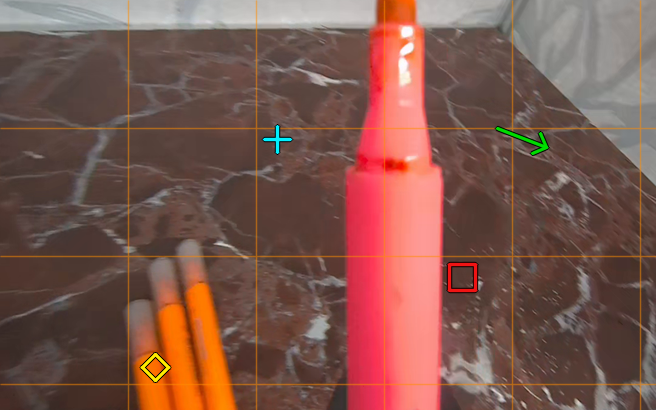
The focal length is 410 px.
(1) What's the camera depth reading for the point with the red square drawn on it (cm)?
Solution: 37.7
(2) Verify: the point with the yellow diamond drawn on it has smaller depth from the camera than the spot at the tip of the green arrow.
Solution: yes
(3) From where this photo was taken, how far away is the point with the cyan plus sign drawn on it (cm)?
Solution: 42.8
